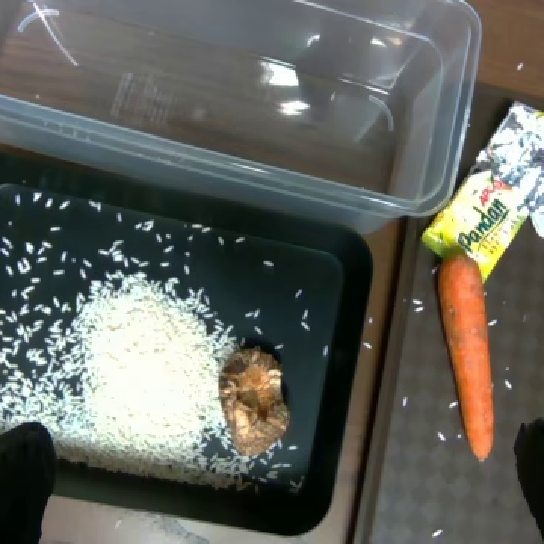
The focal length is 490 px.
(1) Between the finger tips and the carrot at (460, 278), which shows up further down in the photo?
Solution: The finger tips
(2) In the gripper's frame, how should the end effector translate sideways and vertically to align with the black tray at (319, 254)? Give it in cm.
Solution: 2.2 centimetres right, 6.7 centimetres down
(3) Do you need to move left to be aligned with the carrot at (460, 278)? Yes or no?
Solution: No
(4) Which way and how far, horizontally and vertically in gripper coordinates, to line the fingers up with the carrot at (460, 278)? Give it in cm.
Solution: 11.3 centimetres right, 7.3 centimetres down
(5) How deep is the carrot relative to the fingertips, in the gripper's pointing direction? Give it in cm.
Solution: 21.6 centimetres
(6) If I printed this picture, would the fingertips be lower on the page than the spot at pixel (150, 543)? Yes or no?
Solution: No
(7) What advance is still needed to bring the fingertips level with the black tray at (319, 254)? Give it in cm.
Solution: 24.2 centimetres
